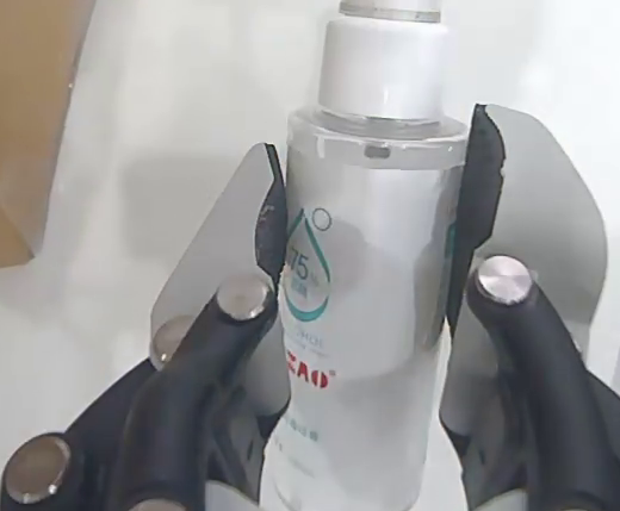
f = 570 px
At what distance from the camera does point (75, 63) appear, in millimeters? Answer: I'd estimate 213 millimeters.
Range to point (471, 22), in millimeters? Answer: 175 millimeters, roughly.
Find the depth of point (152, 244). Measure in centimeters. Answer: Close to 21.4 centimeters.
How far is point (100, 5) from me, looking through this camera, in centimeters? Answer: The depth is 21.0 centimeters.
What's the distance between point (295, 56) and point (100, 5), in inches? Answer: Looks like 3.1 inches.
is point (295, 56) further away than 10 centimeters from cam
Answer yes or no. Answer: yes
